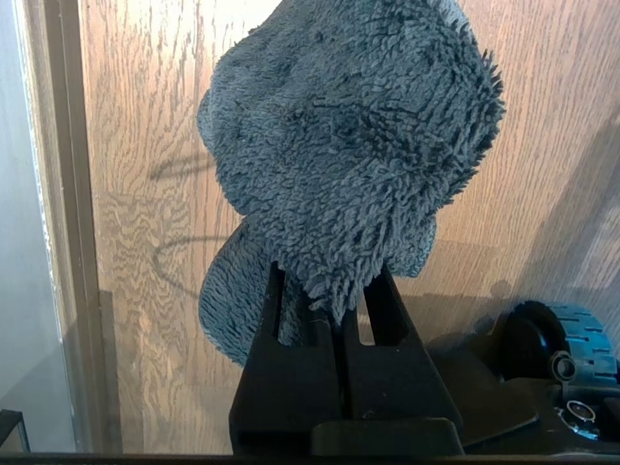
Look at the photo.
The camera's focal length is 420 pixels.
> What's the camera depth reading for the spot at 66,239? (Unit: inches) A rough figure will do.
18
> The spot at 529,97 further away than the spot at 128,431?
No
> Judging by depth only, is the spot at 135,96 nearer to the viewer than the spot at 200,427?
Yes
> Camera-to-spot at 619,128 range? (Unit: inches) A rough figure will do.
19
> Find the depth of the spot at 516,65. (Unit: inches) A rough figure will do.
18
